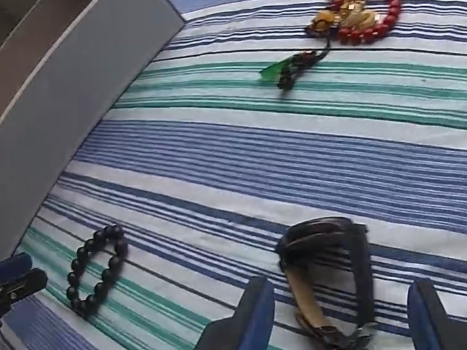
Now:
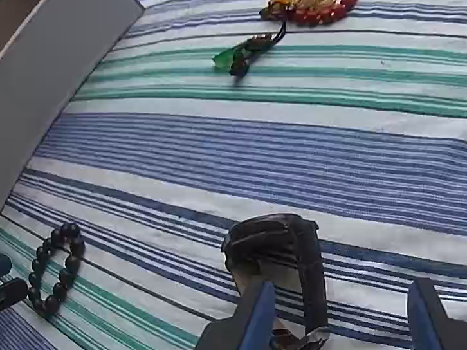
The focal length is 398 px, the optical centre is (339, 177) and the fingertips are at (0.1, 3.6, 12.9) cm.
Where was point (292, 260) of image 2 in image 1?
[344, 262]
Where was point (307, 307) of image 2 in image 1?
[358, 306]
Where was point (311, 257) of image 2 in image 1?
[363, 259]
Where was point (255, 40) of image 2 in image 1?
[301, 56]
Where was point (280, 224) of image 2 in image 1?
[332, 228]
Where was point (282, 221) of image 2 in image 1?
[335, 225]
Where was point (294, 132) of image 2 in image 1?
[341, 143]
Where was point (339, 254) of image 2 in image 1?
[385, 256]
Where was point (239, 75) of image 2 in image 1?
[286, 88]
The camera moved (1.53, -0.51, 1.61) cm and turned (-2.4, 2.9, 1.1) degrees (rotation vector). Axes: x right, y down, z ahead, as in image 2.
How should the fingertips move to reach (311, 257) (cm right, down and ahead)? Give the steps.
Match in image 1: (363, 259)
Lens distortion: small
Without the rotation = (363, 259) rotated by (2.4, -2.9, -1.1) degrees = (344, 241)
Shift in x = 344 - 311 = 33 px
Pixels from centre = 344 - 339 = 5 px
Depth = (focal length · move right - pixels from centre · move ahead) / shift = (398 · 1.53 - 5 · 1.61) / 33 = (608.94 - 8.05) / 33 = 600.89 / 33 = 18.2 cm
Right of the camera = (x - centre x) · depth / focal length = (311 - 339) · 18.2 / 398 = -1.3 cm
Down from the camera = (y - centre y) · depth / focal length = (257 - 177) · 18.2 / 398 = 3.7 cm
Offset = (right, down, depth) - fingertips = (-1.3, 3.7, 18.2) - (0.1, 3.6, 12.9) = (-1.4, 0.1, 5.3) cm
Would closing now pinch that exact spot? no
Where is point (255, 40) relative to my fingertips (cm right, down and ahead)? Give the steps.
Match in image 1: (301, 56)
Lens distortion: too large to triangulate
Depth ≈ 27.1 cm
Right of the camera ≈ -6.0 cm
Down from the camera ≈ -9.9 cm
Offset = (right, down, depth) - fingertips = (-6.0, -9.9, 27.1) - (0.1, 3.6, 12.9) = (-6.1, -13.5, 14.2) cm
Would closing now pinch that exact spot? no
